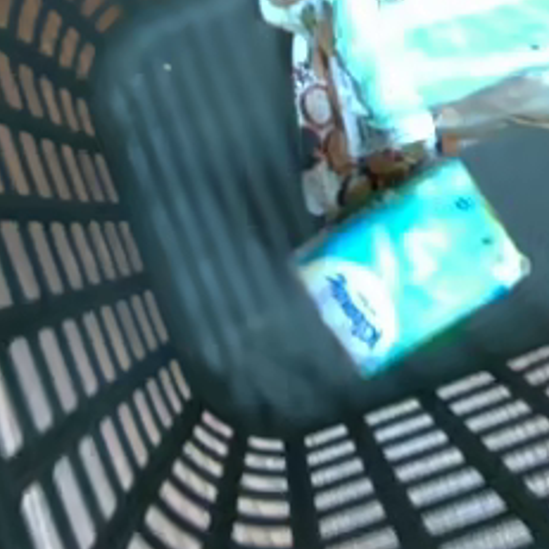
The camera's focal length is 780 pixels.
Question: Would pulling the smaller blue packet at pixel column 417, row 267 to the left bring it closer to the centre of the photo?
[1] yes [2] no
Answer: [1]

Question: Would shoving the pale teal packet at pixel column 469, row 10 rightward bring it closer to the middle of the picture?
[1] no [2] yes
Answer: [1]

Question: With image rows numbered from the top starting at zero, is the row number of the pale teal packet at pixel column 469, row 10 smaller than that of the smaller blue packet at pixel column 417, row 267?
[1] yes [2] no
Answer: [1]

